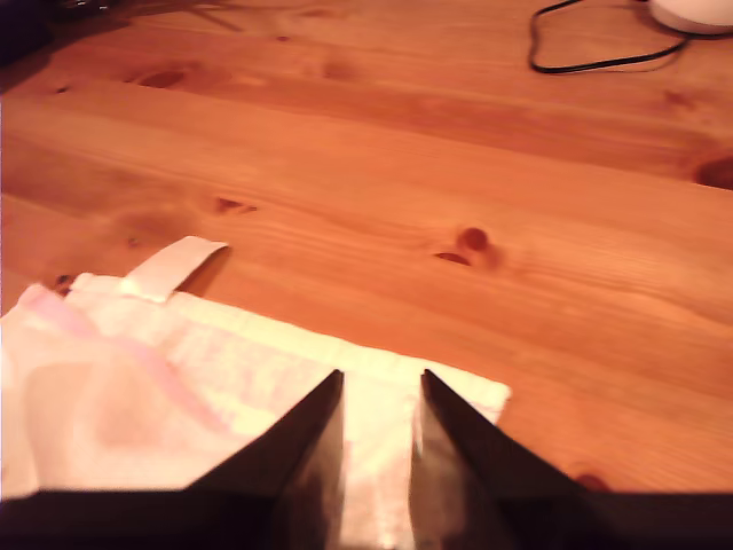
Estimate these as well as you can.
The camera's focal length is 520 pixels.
the surface at (x=273, y=369) depth value: 22.7 cm
depth of the surface at (x=624, y=201): 26.7 cm
depth at the surface at (x=324, y=369): 22.4 cm
the surface at (x=292, y=266) z-depth: 26.8 cm
the surface at (x=262, y=233) camera range: 28.9 cm
